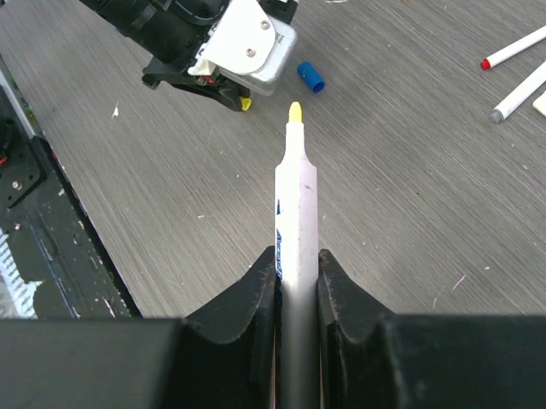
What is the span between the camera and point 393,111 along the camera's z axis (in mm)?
353

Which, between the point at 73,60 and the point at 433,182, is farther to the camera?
the point at 73,60

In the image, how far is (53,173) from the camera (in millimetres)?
501

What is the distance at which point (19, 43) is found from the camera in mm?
590

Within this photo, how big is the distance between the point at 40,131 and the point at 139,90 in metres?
0.172

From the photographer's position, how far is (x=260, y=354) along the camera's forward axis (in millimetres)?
75

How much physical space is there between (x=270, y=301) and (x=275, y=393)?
1.02 inches

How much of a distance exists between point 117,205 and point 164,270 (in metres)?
0.104

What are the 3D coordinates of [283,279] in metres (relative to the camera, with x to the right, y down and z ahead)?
(0.003, 0.021, 0.107)

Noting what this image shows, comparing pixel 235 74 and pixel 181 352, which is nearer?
pixel 181 352

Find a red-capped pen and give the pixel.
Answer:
[542,32]

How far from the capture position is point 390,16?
37.5cm

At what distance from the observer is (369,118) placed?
36.0 centimetres

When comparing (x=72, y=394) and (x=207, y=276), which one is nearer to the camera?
(x=72, y=394)

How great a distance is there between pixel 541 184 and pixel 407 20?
0.661ft

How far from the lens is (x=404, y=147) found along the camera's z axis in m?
0.341

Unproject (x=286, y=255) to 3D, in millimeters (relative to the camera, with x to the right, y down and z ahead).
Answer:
(4, 14, 107)

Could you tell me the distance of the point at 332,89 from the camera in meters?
0.381
